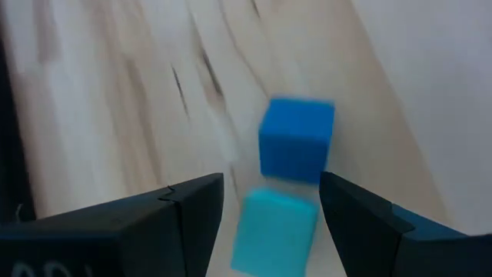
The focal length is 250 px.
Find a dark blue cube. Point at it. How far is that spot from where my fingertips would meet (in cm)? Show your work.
Where the fingertips would meet: pixel (271, 184), depth ≈ 11.0 cm
Dark blue cube: pixel (296, 138), depth ≈ 10.4 cm
Forward = object depth - fingertip depth = 10.4 - 11.0 = -0.6 cm
Right of the fingertips ≈ 1.0 cm
Down from the fingertips ≈ -2.0 cm
Distance = √(forward² + right² + down²) = √((-0.6)² + 1.0² + (-2.0)²) = 2.3 cm
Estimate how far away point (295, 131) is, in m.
0.10
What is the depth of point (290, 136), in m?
0.10
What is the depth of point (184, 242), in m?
0.06
